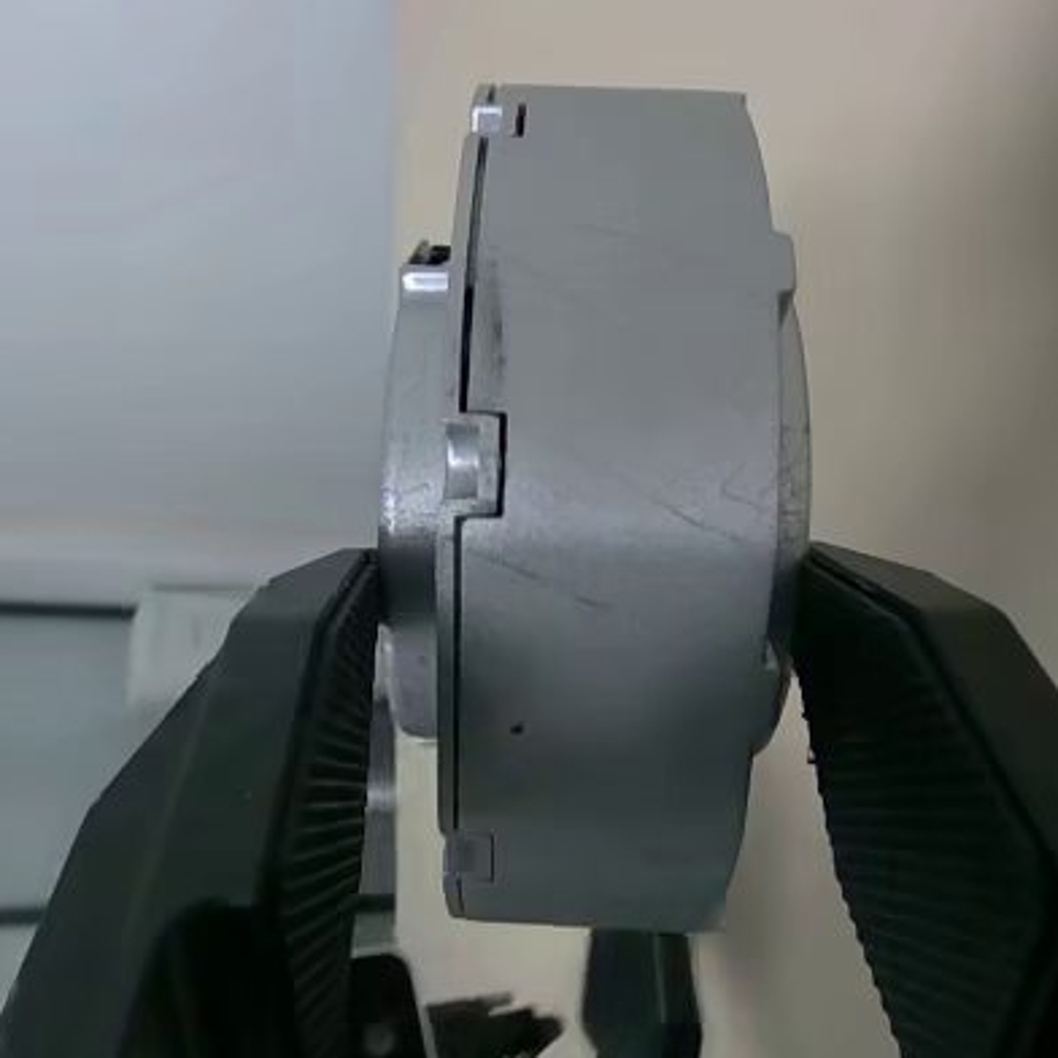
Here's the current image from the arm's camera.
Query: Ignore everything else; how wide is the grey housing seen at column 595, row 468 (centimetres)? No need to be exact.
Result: 4 centimetres
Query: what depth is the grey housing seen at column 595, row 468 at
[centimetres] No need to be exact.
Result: It's roughly 9 centimetres from the lens.
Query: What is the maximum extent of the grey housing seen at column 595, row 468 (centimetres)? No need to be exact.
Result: Roughly 9 centimetres at its longest.
